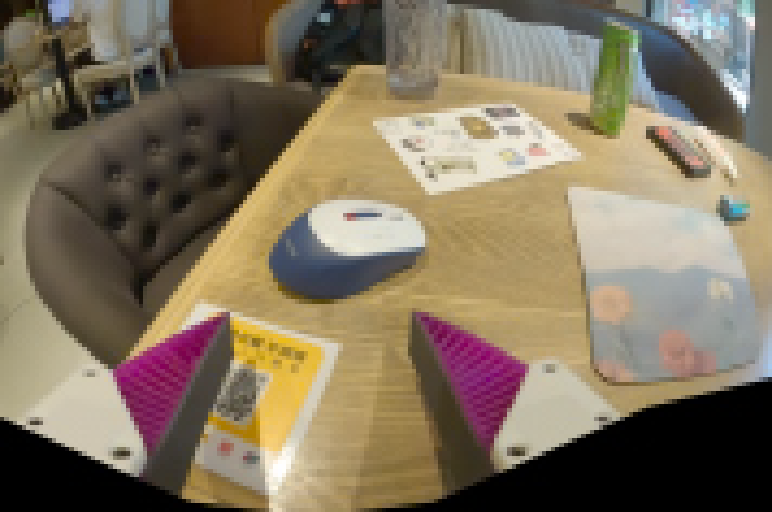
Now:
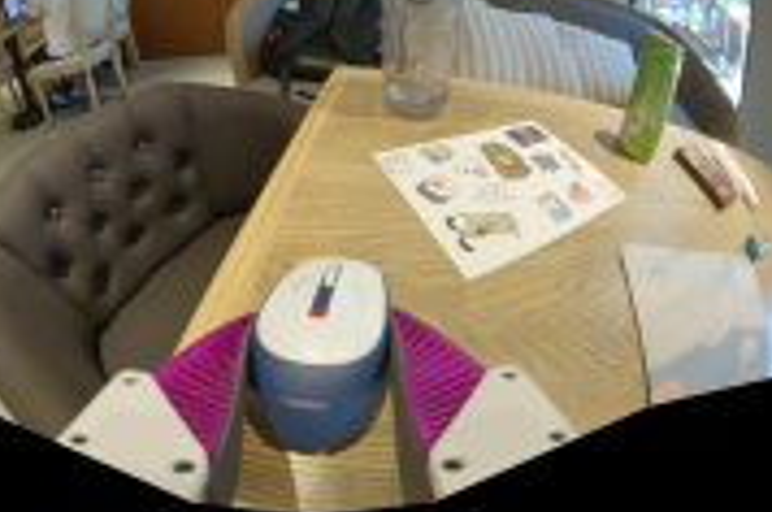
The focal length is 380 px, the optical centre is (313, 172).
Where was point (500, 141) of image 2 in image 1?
[477, 114]
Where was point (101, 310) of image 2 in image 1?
[147, 262]
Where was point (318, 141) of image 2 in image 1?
[333, 113]
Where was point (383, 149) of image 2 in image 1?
[381, 118]
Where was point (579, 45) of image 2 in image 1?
[588, 53]
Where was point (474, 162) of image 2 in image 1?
[451, 127]
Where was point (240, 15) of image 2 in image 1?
[277, 25]
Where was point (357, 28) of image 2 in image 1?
[383, 38]
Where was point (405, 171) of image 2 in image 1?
[395, 131]
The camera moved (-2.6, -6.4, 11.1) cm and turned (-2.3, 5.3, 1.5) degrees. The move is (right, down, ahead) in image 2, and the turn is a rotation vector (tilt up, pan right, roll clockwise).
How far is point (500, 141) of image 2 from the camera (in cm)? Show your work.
Same point in image 1: (477, 114)
Lens distortion: too large to triangulate
Depth ≈ 35.4 cm
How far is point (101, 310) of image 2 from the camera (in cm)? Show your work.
Same point in image 1: (147, 262)
Lens distortion: too large to triangulate
Depth ≈ 47.9 cm
